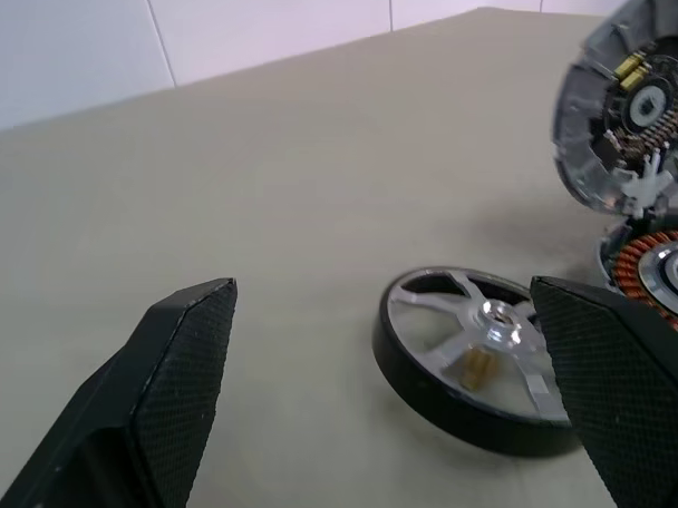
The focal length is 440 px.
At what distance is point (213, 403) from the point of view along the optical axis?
85 mm

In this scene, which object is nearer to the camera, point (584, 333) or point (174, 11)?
point (584, 333)

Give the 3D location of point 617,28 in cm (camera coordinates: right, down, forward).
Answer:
(9.8, -8.0, 15.3)

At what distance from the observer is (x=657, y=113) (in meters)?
0.167

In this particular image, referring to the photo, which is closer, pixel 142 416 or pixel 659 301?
pixel 142 416

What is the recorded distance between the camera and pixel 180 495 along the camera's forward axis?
0.068m

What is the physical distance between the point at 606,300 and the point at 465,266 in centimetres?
14.0

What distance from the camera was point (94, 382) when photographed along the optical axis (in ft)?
0.202

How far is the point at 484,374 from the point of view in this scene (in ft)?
0.516

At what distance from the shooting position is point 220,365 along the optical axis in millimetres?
89

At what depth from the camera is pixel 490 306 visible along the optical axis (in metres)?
0.172

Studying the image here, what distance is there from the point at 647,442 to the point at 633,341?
1.5 cm

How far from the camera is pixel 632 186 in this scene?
17.9 cm

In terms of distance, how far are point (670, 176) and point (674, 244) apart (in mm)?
28

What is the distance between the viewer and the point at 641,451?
6.6 cm

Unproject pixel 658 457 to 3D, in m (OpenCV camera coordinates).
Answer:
(0.047, 0.030, 0.064)

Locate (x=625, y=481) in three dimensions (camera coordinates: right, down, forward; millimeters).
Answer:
(46, 37, 71)

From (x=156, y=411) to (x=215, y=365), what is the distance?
0.081 feet

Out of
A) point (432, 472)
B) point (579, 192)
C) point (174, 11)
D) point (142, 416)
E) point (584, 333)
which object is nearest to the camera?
point (142, 416)

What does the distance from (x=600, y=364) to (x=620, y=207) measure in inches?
5.49

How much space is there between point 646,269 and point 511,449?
9.8cm

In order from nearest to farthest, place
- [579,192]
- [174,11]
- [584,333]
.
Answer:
1. [584,333]
2. [579,192]
3. [174,11]

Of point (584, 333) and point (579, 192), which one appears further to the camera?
point (579, 192)
